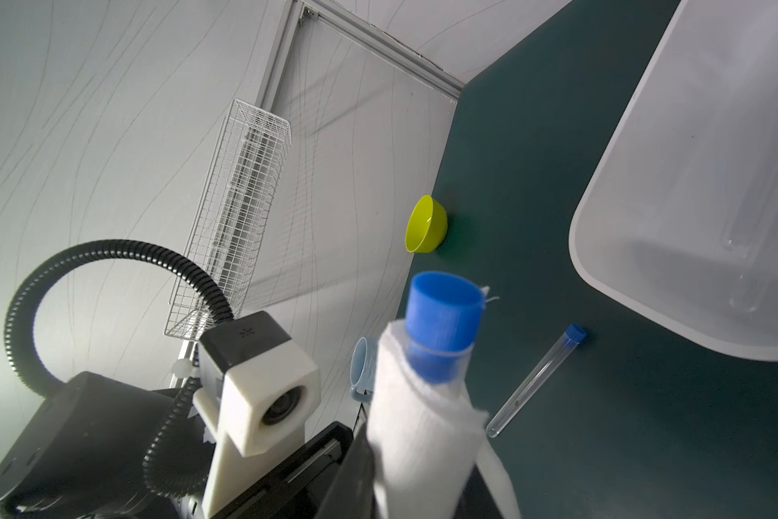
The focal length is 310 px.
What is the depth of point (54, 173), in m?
0.514
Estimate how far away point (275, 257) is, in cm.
65.0
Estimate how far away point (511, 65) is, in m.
0.557
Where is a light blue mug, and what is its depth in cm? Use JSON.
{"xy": [362, 369], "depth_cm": 57.7}
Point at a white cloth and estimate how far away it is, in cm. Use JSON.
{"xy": [413, 506], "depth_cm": 6.8}
